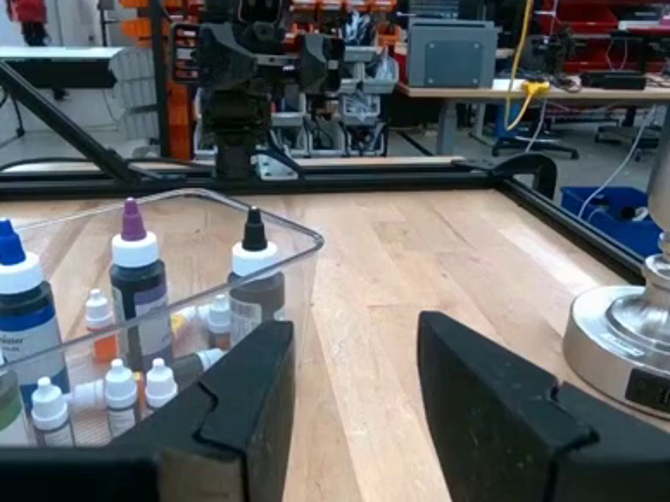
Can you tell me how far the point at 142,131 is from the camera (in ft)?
8.051

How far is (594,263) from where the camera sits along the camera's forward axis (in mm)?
571

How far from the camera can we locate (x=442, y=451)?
94 mm

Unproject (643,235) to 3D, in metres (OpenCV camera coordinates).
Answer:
(1.217, -0.063, 2.284)

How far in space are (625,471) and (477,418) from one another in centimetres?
3.0

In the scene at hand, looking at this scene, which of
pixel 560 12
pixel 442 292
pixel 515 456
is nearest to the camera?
pixel 515 456

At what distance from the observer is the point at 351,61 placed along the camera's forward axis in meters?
2.035

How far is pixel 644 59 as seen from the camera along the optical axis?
322.0cm

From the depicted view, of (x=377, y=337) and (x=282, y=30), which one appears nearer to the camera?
(x=377, y=337)

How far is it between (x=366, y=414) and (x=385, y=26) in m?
1.946

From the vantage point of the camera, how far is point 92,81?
3.302 m

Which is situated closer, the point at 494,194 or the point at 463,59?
the point at 494,194

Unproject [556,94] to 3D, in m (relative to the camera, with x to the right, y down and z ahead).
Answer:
(0.904, -0.645, 2.327)

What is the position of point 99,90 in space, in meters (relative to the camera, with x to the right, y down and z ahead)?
(-1.456, -0.991, 3.336)

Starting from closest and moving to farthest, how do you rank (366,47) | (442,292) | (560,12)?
1. (442,292)
2. (366,47)
3. (560,12)

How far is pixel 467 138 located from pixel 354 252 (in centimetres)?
307.4

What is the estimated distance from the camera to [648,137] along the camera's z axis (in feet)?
13.164

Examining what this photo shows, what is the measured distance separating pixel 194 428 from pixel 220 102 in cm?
66.2

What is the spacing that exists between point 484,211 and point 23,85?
0.584 meters

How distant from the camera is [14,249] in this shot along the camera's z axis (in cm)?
27.0

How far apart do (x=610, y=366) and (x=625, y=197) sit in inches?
100.35

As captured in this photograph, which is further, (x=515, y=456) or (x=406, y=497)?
(x=406, y=497)

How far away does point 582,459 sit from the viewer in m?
0.059
